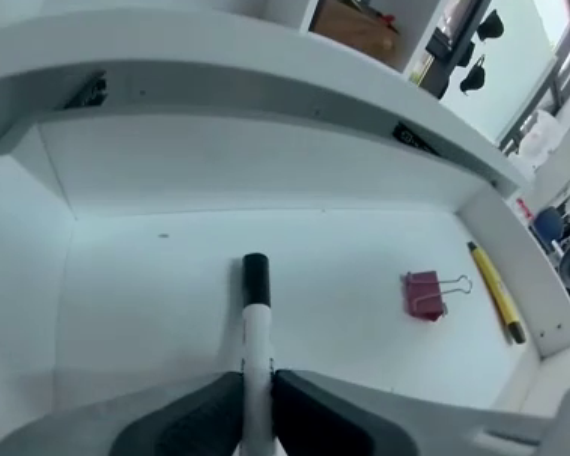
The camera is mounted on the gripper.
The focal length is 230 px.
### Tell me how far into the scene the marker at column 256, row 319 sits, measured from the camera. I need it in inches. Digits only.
4.7

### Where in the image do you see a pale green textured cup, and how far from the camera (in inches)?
not in frame

